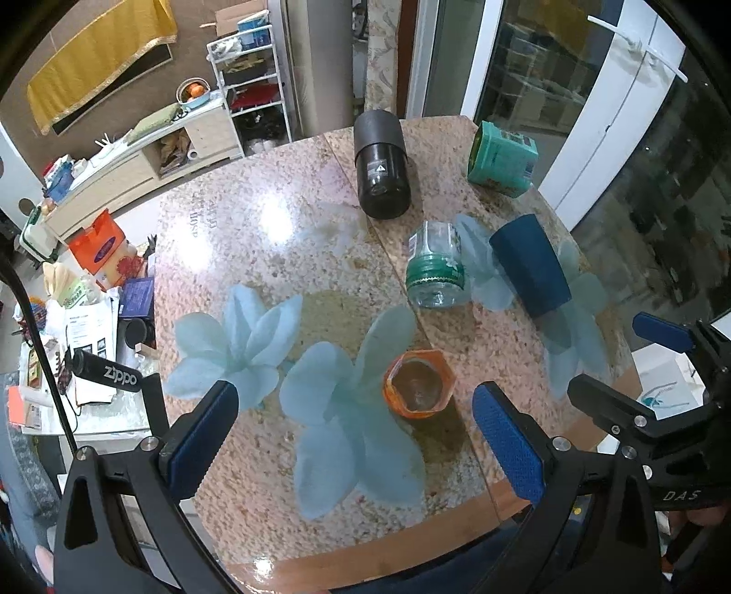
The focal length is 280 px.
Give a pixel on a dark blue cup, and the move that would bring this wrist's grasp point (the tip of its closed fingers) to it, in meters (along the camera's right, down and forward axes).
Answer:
[530, 266], offset (0.197, -0.077, 0.150)

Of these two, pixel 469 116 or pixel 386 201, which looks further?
pixel 469 116

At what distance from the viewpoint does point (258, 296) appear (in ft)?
1.05

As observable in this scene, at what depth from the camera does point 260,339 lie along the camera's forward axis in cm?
30.0

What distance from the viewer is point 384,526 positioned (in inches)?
8.75

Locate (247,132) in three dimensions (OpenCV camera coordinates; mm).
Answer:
(-678, -1038, 1376)

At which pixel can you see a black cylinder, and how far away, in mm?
(381, 171), 308 mm

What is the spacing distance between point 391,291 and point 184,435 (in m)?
0.28

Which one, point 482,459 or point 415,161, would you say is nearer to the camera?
point 482,459

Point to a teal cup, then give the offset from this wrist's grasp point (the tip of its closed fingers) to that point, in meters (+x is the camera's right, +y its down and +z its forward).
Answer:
(501, 159), offset (0.199, -0.238, 0.190)

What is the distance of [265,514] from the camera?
224mm

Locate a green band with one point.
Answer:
(434, 266)

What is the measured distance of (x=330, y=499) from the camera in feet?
0.77

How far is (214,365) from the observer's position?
0.29 metres

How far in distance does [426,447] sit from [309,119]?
1693 mm

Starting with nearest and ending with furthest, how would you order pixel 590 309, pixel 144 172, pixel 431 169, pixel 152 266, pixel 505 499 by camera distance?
pixel 505 499 < pixel 590 309 < pixel 431 169 < pixel 152 266 < pixel 144 172

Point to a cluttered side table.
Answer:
(87,329)

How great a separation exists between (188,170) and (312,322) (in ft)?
5.70

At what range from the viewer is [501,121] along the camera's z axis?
153.0cm

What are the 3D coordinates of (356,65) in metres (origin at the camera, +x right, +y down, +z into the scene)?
(-0.019, -1.434, 1.242)

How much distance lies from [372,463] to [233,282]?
0.27 m

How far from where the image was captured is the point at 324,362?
0.955 ft

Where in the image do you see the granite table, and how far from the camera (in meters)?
(256, 255), 0.343 meters
